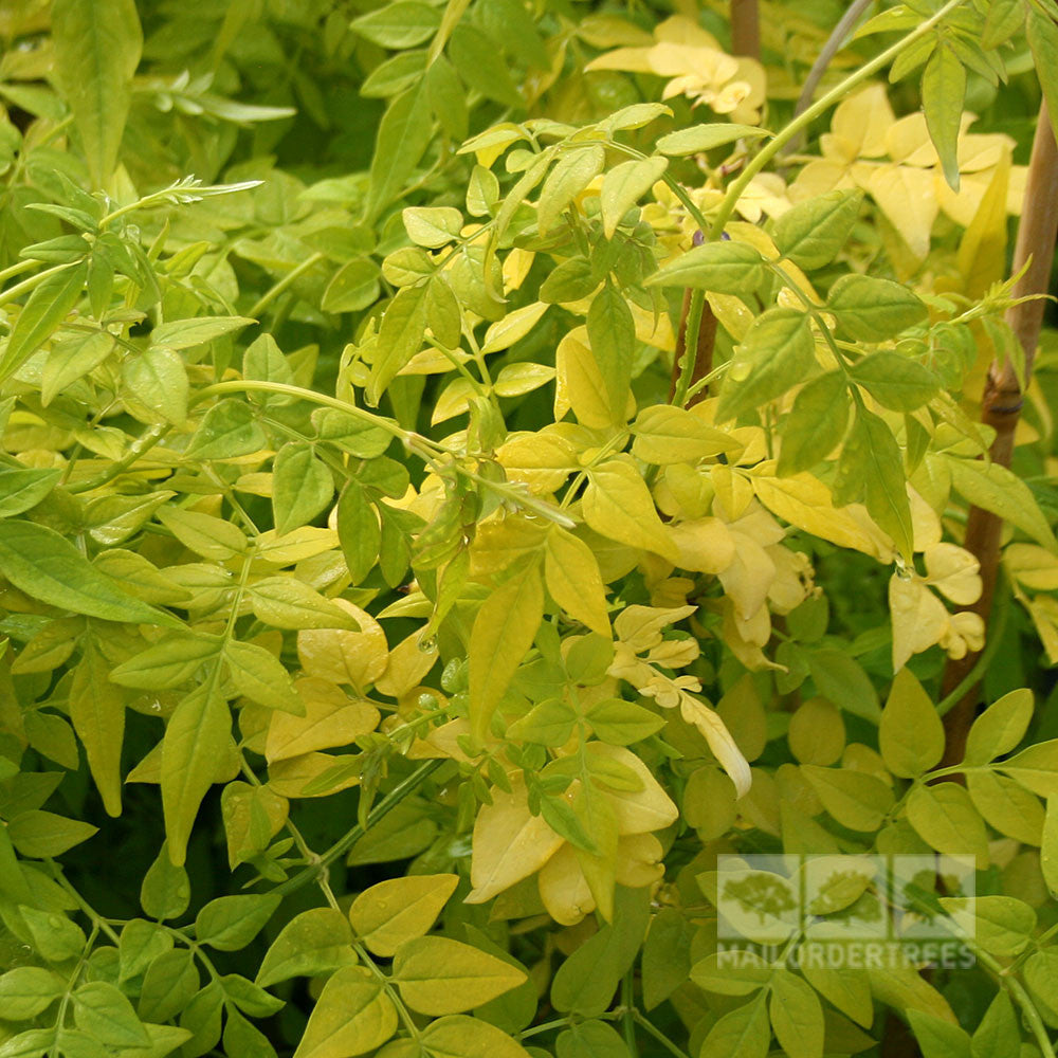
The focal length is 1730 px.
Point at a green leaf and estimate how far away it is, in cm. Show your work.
Location: (192, 762)
Edges: (172, 861), (208, 681)
Apparent size = √((208 - 172)² + (861 - 681)²) = 184 px
Actual size ≈ 4.0 cm
Depth = focal length · actual size / apparent size = 1730 · 4.0 / 184 = 37.6 cm
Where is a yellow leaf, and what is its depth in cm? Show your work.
Location: (502, 641)
Edges: (474, 734), (533, 559)
Apparent size = √((533 - 474)² + (734 - 559)²) = 185 px
Actual size ≈ 3.9 cm
Depth = focal length · actual size / apparent size = 1730 · 3.9 / 185 = 36.5 cm
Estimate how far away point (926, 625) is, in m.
0.462
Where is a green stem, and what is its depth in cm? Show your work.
Location: (359, 831)
Edges: (276, 894), (443, 761)
Apparent size = √((443 - 276)² + (894 - 761)²) = 213 px
Actual size ≈ 5.2 cm
Depth = focal length · actual size / apparent size = 1730 · 5.2 / 213 = 42.2 cm
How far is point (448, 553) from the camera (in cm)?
37.3
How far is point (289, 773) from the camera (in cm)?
42.1
